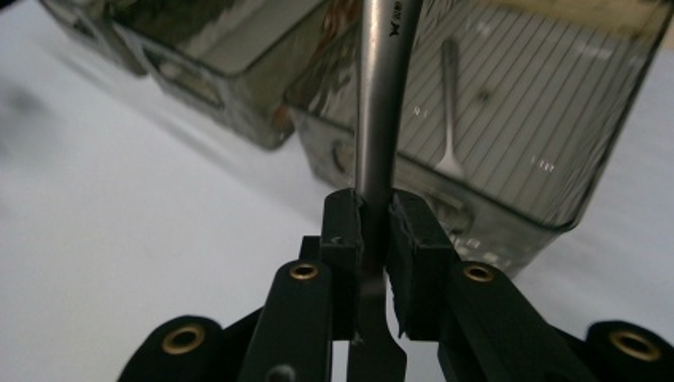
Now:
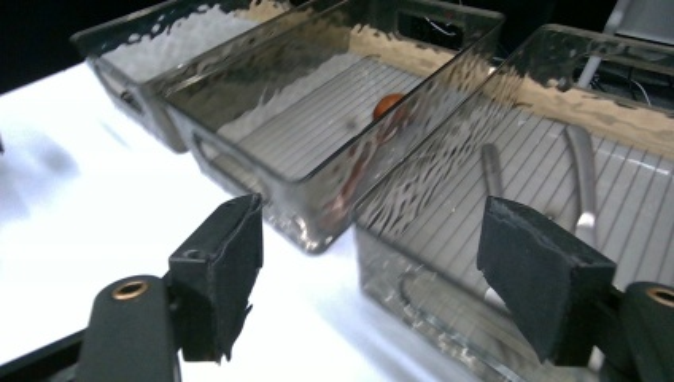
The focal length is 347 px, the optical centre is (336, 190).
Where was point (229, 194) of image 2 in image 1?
[192, 109]
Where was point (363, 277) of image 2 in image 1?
[310, 161]
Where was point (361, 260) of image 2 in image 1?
[304, 143]
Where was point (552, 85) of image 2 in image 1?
out of view
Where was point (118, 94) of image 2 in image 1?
[70, 24]
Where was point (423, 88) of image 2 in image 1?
out of view
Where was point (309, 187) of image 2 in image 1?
[250, 81]
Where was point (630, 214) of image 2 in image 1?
[555, 87]
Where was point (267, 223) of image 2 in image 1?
[226, 127]
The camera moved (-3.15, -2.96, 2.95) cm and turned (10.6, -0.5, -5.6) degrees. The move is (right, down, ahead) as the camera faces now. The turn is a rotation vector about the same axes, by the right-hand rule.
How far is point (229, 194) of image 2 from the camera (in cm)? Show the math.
In image 1: (192, 109)
Lens distortion: small
Without the rotation = (192, 109) rotated by (-10.6, 0.5, 5.6) degrees = (205, 162)
Parallax in y = 162 - 194 = -32 px
Pixels from centre = 162 - 190 = -28 px
Depth = (focal length * move down - pixels from centre * move ahead) / parallax = (347 * (-2.96) - (-28) * 2.95) / (-32) = (-1027.12 - (-82.6)) / (-32) = -944.52 / (-32) = 29.5 cm
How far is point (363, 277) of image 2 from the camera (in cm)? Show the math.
In image 1: (310, 161)
Lens distortion: small
Without the rotation = (310, 161) rotated by (-10.6, 0.5, 5.6) degrees = (313, 223)
Parallax in y = 223 - 277 = -54 px
Pixels from centre = 223 - 190 = 33 px
Depth = (focal length * move down - pixels from centre * move ahead) / parallax = (347 * (-2.96) - 33 * 2.95) / (-54) = (-1027.12 - 97.35) / (-54) = -1124.47 / (-54) = 20.8 cm
